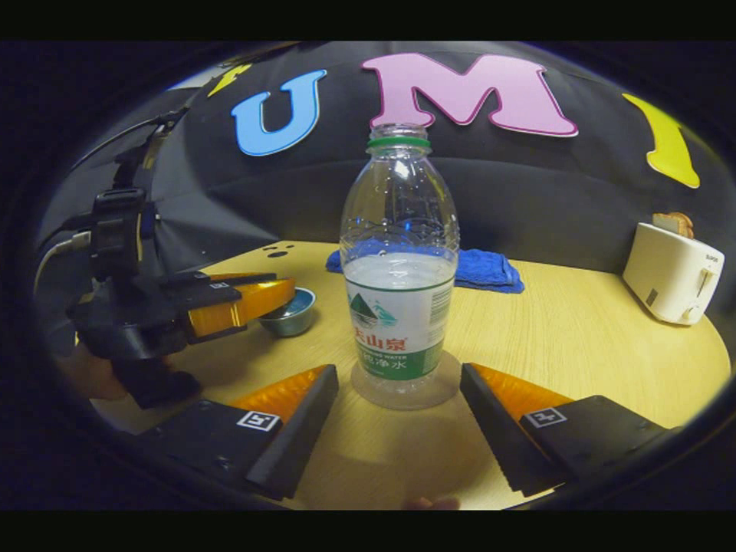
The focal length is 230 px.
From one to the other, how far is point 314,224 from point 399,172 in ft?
1.881

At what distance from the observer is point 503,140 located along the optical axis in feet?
0.989

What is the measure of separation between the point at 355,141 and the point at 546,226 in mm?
482

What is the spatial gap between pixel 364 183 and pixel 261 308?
6.94 inches

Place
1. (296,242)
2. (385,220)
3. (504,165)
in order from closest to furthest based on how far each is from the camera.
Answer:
(385,220), (504,165), (296,242)

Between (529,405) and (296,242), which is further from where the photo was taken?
(296,242)

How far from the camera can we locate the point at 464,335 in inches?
9.35

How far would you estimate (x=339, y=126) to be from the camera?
426 mm

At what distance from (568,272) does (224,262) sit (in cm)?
93.3

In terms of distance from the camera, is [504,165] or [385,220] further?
[504,165]

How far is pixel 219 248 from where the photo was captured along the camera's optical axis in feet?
1.980

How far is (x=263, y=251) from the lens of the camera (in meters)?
0.647

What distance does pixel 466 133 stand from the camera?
32.7cm

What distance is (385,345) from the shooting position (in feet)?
0.464

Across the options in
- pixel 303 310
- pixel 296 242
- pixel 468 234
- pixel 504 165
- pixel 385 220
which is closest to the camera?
pixel 385 220

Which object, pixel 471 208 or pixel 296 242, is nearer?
pixel 471 208

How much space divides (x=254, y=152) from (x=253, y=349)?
0.577m

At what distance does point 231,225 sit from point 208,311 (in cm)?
55.0

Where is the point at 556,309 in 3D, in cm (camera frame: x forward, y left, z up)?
(25.2, -27.5, -5.0)

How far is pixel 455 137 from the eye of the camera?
34.5 centimetres

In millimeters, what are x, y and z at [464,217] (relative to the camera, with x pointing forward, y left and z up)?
(464, -206, 151)

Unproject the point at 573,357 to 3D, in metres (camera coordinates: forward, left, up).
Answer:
(0.160, -0.227, -0.099)

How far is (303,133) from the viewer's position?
0.460 meters
